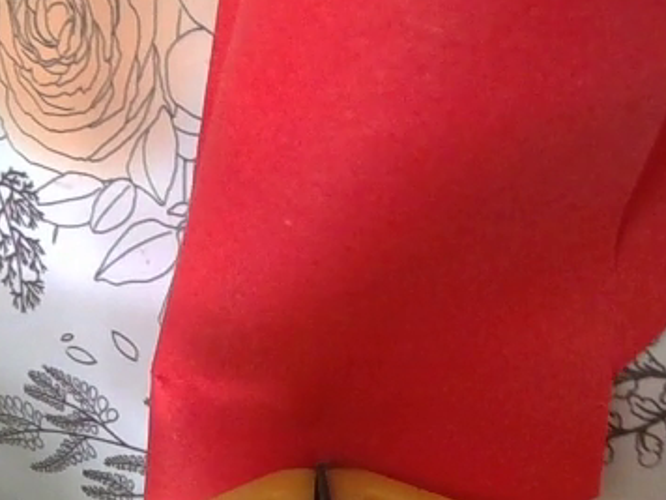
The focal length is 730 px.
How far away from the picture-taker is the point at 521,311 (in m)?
0.07

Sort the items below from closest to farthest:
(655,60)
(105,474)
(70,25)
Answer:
(655,60), (70,25), (105,474)

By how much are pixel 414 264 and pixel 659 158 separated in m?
0.03

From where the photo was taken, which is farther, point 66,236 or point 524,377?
point 66,236

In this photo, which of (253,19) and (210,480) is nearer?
(253,19)

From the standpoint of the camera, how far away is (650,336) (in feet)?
0.23

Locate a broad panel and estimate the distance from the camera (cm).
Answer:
[459, 148], 7.0 cm

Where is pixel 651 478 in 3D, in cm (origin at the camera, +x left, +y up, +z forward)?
(-3.2, -2.3, 7.5)

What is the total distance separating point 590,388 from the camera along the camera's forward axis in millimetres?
73

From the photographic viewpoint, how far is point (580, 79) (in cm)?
6.4

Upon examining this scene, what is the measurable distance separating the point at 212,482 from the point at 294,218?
0.04 m

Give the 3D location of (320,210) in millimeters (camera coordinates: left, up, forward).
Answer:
(1, 4, 78)

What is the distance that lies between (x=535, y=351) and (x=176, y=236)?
4.8 cm

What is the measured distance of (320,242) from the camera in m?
0.08

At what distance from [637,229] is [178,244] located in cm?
5.6

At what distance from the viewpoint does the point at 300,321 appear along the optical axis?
84 mm

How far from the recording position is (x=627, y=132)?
6.5cm

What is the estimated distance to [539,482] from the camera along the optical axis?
0.257 ft
